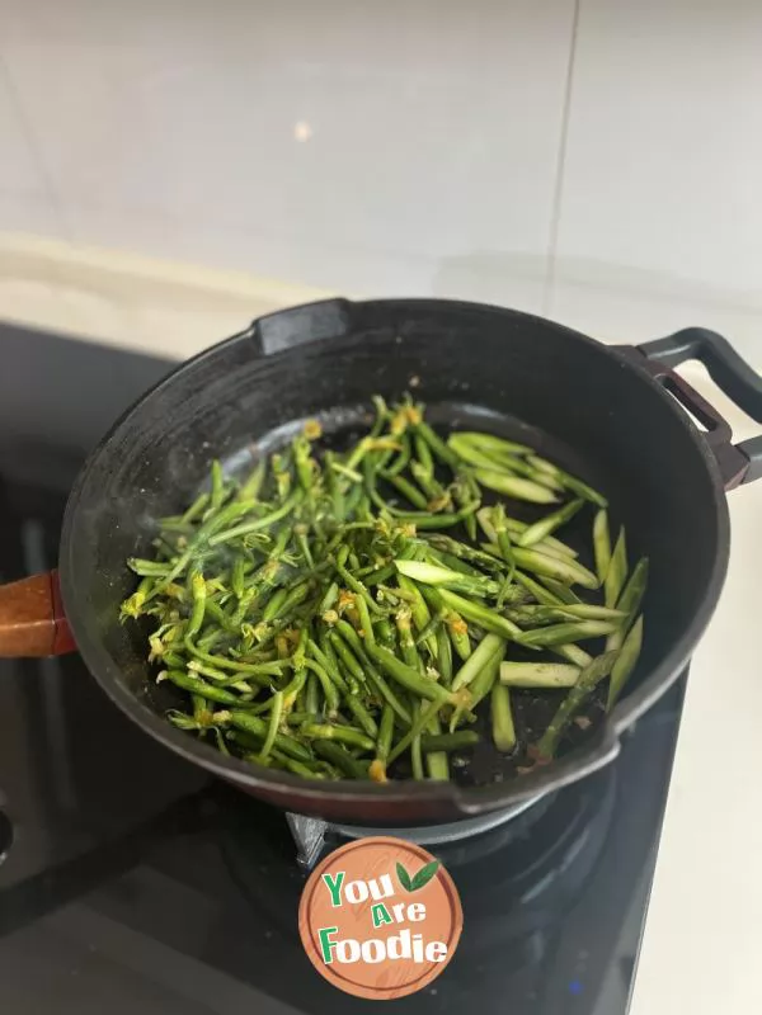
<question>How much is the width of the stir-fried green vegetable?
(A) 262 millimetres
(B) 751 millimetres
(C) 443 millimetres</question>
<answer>(A) 262 millimetres</answer>
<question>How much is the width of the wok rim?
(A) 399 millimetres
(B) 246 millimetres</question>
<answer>(B) 246 millimetres</answer>
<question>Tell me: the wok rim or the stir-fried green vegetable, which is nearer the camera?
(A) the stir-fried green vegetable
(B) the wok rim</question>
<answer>(B) the wok rim</answer>
